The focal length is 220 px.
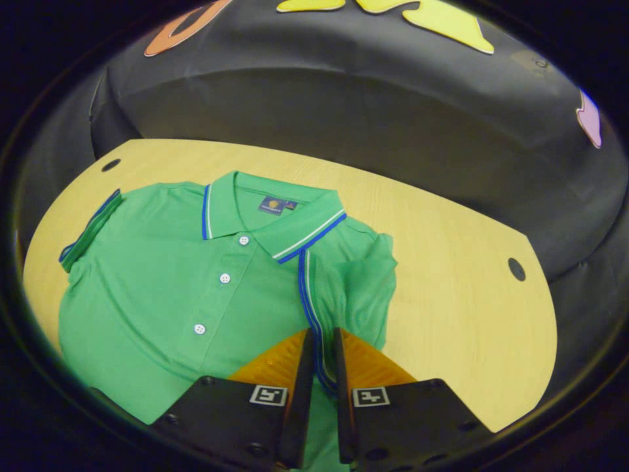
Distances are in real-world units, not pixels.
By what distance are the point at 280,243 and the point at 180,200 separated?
0.463 feet

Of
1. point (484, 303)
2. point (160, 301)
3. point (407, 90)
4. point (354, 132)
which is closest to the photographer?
point (160, 301)

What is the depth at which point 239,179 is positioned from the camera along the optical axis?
26.0 cm

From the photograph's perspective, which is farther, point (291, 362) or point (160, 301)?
point (160, 301)

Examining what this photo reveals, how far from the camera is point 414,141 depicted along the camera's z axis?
276mm

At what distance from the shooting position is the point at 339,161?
0.348 metres

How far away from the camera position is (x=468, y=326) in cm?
16.0

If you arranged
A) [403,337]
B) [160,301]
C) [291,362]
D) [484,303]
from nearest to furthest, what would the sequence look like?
[291,362] → [160,301] → [403,337] → [484,303]

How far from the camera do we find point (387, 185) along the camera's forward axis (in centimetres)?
32.7

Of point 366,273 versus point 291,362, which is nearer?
point 291,362

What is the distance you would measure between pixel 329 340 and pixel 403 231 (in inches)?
7.09

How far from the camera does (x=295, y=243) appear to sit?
20.6cm

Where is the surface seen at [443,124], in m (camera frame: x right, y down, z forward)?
(0.193, -0.195, 0.233)

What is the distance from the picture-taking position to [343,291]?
173 mm

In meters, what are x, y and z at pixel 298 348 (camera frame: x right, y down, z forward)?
(-0.011, 0.078, 0.112)

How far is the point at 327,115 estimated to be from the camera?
27.9 cm

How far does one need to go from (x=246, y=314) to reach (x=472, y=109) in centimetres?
40.5

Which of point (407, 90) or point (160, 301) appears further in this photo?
point (407, 90)

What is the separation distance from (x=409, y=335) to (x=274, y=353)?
0.117 metres

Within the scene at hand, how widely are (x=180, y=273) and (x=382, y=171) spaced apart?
1.128 feet

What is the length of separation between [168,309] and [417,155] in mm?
395

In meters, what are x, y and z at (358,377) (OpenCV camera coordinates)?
(0.020, 0.078, 0.079)

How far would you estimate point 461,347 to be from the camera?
5.57 inches
